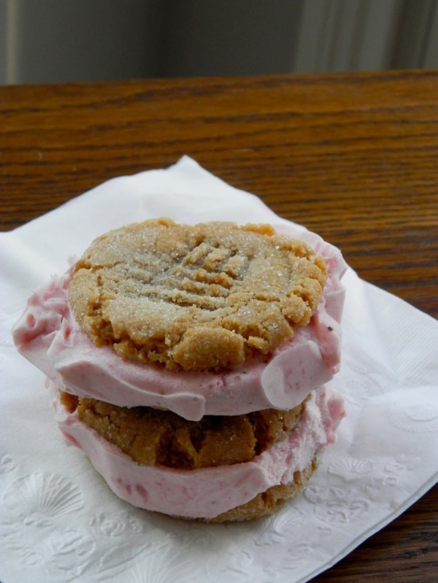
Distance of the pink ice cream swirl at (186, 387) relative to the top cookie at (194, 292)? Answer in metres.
0.036 metres
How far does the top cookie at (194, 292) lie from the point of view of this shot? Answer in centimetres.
37.7 centimetres
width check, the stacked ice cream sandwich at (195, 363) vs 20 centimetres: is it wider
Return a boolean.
False
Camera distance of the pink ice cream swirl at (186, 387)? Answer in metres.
0.352 metres
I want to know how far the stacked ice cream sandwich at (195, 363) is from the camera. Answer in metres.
0.352 metres
